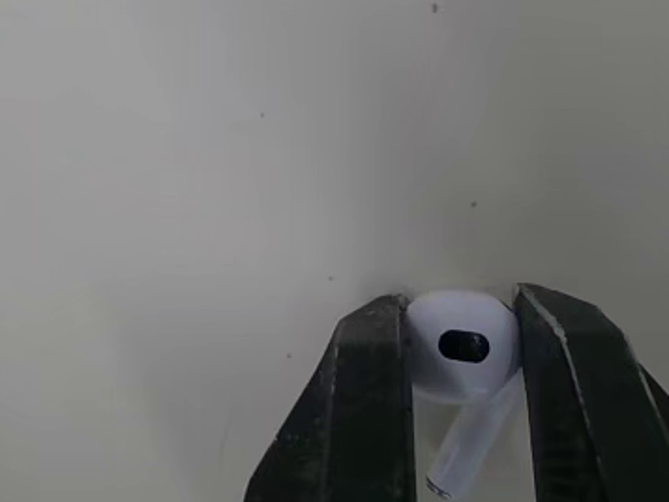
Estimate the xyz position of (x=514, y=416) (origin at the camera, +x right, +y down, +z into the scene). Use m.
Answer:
(0.025, 0.023, 0.099)

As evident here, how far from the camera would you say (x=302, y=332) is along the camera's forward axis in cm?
10.6

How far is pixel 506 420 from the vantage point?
0.099 metres

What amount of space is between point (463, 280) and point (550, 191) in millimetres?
17

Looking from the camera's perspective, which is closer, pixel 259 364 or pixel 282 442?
pixel 282 442

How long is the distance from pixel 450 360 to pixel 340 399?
2.4cm

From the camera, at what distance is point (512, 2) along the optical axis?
0.091 m

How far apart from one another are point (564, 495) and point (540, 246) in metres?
0.039

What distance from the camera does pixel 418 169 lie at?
0.321 feet

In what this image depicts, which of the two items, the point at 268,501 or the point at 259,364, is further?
the point at 259,364

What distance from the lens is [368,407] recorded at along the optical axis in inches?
2.82

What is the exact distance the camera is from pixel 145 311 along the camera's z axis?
107 mm

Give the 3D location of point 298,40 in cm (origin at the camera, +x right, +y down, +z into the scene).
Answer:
(-0.5, -2.7, 9.5)

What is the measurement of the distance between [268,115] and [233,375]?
0.125 feet

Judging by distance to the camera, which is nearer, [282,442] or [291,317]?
[282,442]

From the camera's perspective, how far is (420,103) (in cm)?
9.6

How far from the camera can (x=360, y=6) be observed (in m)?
0.093

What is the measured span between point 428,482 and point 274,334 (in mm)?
30

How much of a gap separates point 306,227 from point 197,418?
0.034 meters

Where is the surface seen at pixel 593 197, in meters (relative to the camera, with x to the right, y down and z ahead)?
(0.035, -0.007, 0.097)

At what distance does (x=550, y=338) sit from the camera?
0.079 metres
